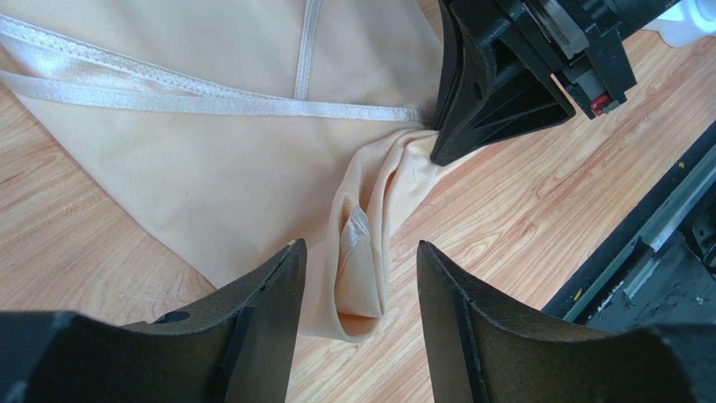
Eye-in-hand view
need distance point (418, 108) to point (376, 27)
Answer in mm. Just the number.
59

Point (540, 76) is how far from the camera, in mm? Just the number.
144

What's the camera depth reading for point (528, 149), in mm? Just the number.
282

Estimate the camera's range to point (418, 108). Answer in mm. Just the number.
240

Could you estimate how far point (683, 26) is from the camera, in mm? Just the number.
336

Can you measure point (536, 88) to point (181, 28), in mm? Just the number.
185

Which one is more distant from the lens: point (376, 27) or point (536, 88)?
point (376, 27)

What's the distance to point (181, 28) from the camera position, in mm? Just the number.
191

